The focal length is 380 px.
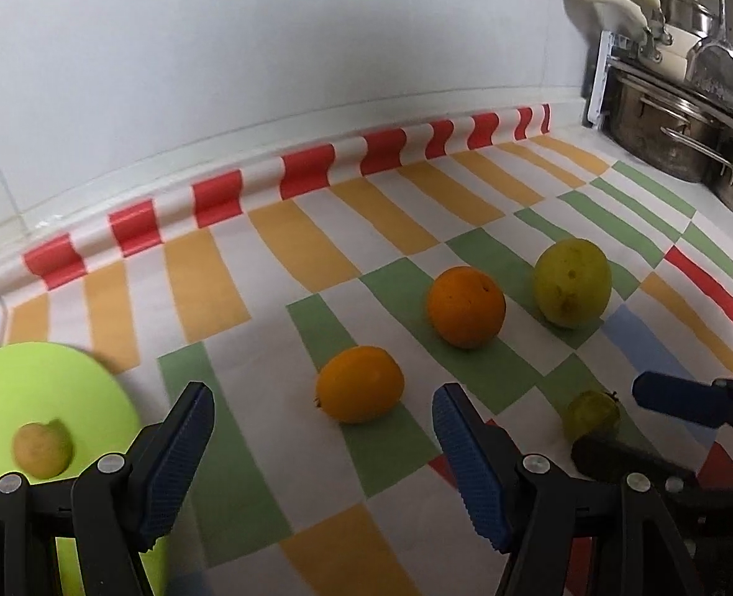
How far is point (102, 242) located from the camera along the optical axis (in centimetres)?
22.2

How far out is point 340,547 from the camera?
0.408 feet

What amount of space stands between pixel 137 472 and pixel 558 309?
19.7 cm

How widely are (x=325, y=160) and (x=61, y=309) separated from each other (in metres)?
0.234

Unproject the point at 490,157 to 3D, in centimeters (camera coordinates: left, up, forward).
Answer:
(-13.4, 14.6, 37.1)

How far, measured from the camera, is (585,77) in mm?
466

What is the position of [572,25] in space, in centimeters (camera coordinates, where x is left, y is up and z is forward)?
(-30.8, 37.8, 38.1)

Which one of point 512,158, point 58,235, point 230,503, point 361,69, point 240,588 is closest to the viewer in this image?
point 240,588

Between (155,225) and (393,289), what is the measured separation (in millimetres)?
176

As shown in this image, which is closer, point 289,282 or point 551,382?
point 551,382

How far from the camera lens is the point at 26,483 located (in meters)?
0.053

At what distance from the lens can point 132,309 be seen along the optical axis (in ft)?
0.683

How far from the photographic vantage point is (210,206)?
263 millimetres

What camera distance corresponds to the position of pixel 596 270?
178mm

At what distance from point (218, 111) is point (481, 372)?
249 millimetres

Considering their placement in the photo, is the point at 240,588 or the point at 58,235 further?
the point at 58,235

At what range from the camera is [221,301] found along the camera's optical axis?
21.6 cm

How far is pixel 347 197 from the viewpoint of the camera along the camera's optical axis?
30.0 cm

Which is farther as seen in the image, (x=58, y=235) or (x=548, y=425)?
(x=58, y=235)

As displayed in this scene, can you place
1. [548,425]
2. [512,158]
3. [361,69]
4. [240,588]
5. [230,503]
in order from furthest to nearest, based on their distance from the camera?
[512,158]
[361,69]
[548,425]
[230,503]
[240,588]

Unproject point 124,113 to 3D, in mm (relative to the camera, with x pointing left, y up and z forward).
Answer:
(163, 128, 201)

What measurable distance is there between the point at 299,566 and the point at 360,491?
0.131ft

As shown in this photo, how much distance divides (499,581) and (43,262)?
325 mm
